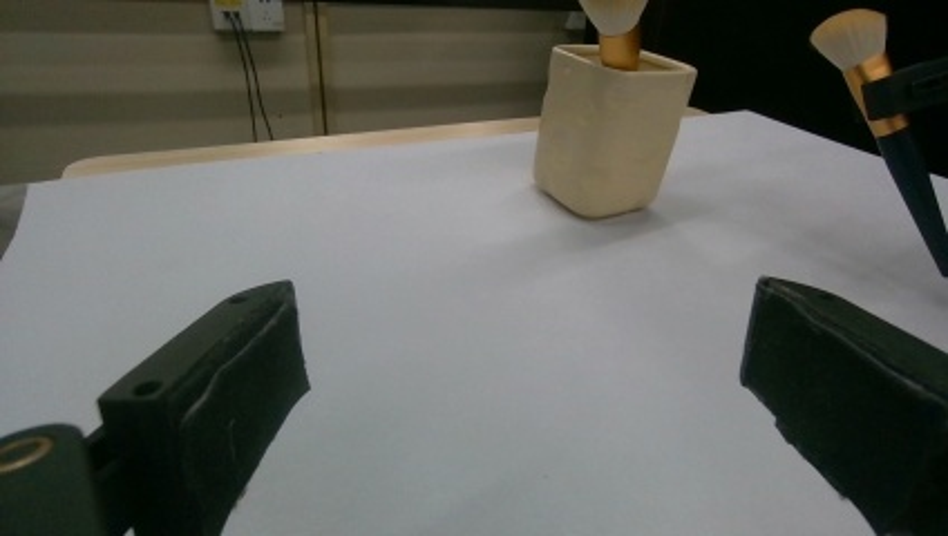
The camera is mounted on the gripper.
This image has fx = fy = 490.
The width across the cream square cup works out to 9.7 cm.
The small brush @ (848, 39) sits 28.4 cm from the camera.
